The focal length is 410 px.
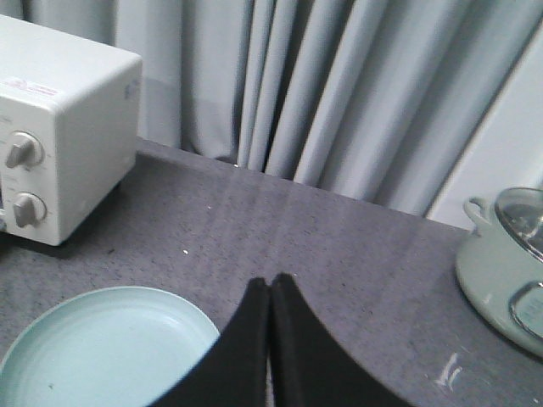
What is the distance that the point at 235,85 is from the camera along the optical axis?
2.387ft

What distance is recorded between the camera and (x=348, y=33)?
2.117ft

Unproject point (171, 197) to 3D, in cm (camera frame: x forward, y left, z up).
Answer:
(65.1, 16.2, -0.4)

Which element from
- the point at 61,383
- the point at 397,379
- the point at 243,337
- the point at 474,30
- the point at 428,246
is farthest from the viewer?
the point at 428,246

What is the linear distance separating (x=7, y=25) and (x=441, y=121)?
0.651m

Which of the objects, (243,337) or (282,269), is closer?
(243,337)

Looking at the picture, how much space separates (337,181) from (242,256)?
0.311m

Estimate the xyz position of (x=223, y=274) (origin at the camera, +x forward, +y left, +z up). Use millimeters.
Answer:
(544, 67, -105)

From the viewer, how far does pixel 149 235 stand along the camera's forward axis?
1.868ft

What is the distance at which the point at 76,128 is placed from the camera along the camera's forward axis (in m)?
0.431

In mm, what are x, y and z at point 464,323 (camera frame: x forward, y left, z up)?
(583, -264, -180)

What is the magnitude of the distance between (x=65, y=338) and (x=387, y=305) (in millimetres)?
394

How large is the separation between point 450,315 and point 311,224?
24.1 cm

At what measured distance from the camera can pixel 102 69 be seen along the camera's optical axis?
1.599 ft

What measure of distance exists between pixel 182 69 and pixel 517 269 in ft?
1.966

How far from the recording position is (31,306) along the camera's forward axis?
43.9 cm

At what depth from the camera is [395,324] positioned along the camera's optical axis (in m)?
0.548

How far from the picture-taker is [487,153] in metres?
0.694

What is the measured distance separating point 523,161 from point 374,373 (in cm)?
45.3

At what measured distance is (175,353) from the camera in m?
0.431

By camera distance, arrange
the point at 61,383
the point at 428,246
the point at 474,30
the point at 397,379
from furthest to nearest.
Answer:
1. the point at 428,246
2. the point at 474,30
3. the point at 397,379
4. the point at 61,383

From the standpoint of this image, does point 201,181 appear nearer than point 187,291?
No
